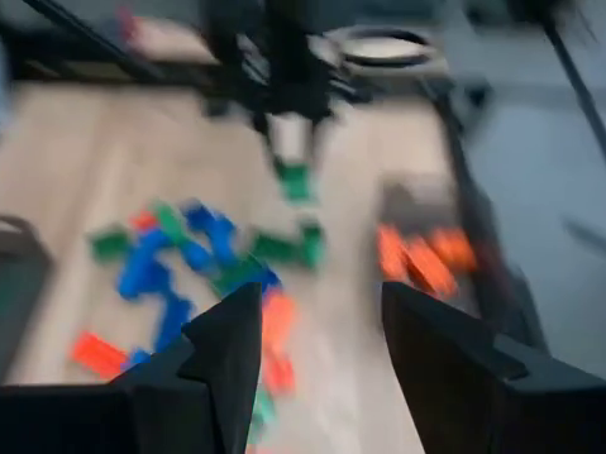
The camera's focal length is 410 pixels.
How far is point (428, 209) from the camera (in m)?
0.591
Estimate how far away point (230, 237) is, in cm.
55.0
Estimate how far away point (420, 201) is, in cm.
59.8
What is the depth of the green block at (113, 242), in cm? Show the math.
Real size ≈ 5.1 cm
Edge pixels: (92, 250), (130, 237)
Apparent size = √((130 − 92)² + (250 − 237)²) = 40 px
Distance = focal length × real size / apparent size = 410 × 5.1 / 40 = 52.3 cm
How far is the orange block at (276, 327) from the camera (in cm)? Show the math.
Real size ≈ 7.3 cm
Edge pixels: (274, 352), (281, 292)
Apparent size = √((281 − 274)² + (352 − 292)²) = 60 px
Distance = focal length × real size / apparent size = 410 × 7.3 / 60 = 49.9 cm
